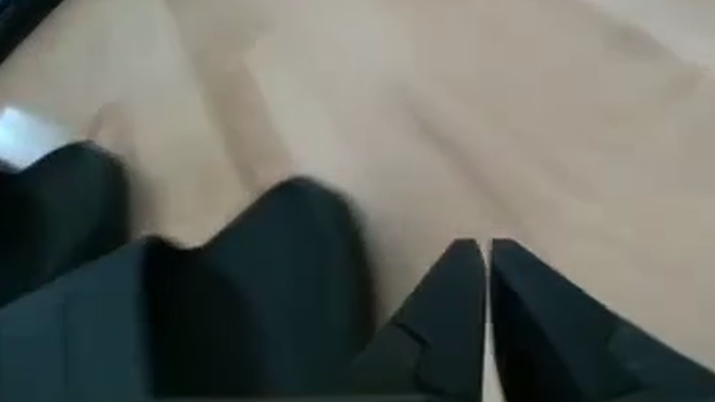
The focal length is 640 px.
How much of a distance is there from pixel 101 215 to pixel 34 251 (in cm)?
3.9

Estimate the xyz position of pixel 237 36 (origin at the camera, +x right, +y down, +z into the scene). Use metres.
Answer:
(-0.061, -0.085, 0.330)

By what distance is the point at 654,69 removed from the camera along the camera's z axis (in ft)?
0.576

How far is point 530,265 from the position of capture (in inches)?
3.64

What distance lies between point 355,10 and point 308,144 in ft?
0.226

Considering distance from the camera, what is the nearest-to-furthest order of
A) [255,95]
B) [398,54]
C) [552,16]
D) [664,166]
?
[664,166]
[552,16]
[398,54]
[255,95]

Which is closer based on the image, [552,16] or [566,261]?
[566,261]

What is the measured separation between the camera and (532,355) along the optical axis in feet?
0.245

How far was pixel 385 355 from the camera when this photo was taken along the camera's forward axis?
67mm

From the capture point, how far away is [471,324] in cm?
7.4

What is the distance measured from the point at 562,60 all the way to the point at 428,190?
0.198 ft

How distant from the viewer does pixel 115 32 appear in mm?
429

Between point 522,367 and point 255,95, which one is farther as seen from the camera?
point 255,95

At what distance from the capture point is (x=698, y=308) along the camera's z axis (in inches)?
5.62

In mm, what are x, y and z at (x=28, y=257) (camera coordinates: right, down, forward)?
(-145, 24, 301)

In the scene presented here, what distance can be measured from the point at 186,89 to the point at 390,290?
0.186 metres

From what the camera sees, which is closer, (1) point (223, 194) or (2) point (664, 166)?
(2) point (664, 166)

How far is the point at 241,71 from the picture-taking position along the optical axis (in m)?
0.310

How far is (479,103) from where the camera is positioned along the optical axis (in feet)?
0.689

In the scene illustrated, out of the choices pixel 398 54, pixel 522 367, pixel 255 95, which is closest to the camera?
pixel 522 367

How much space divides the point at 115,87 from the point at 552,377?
366mm

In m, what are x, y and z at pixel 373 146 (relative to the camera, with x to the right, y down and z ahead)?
(0.006, -0.020, 0.231)

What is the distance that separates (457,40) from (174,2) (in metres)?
0.231
